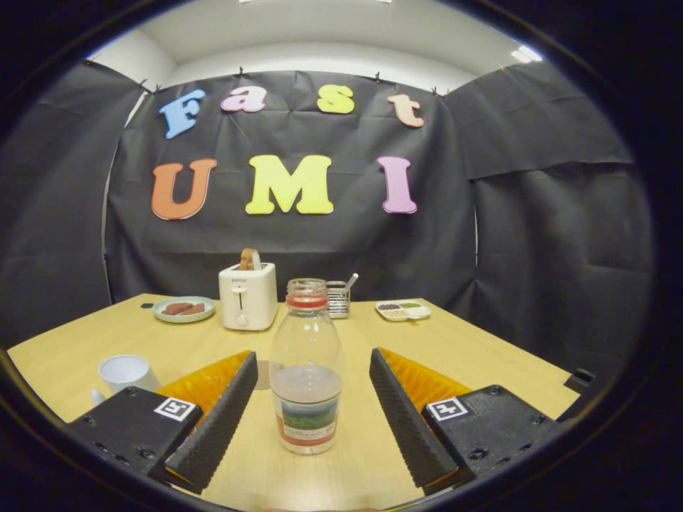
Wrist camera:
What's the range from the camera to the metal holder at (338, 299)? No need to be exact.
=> About 25 inches
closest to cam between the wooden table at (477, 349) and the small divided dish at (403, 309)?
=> The wooden table
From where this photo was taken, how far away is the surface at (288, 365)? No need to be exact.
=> About 6 inches
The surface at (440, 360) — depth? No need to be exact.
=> About 15 inches
